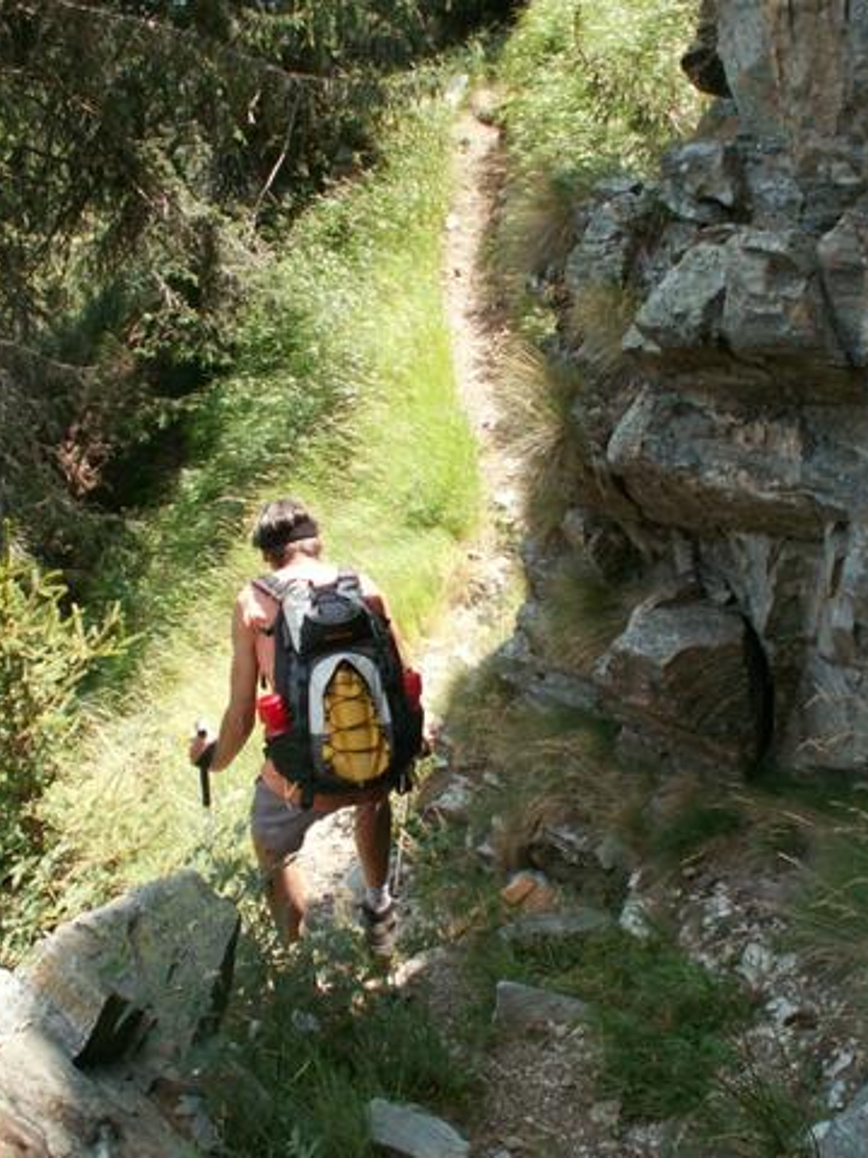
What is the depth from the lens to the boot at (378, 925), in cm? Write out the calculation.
Edge pixels: (379, 903), (379, 958)
Physical size across the view ≈ 18.1 cm
Apparent size = 958 − 903 = 55 px
Focal length ≈ 1560 px
Distance from the camera = focal length × physical size / apparent size = 1560 × 18.1 / 55 = 513.4 cm
